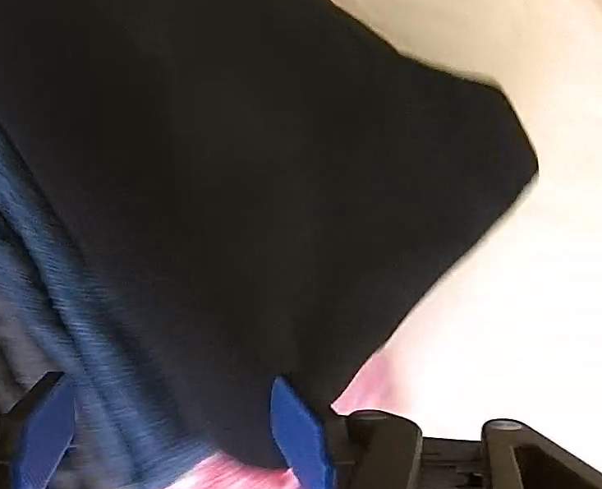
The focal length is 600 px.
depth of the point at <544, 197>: 19.4 inches
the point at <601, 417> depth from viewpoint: 17.9 inches
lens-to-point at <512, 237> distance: 19.4 inches
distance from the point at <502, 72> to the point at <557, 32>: 3.0 inches
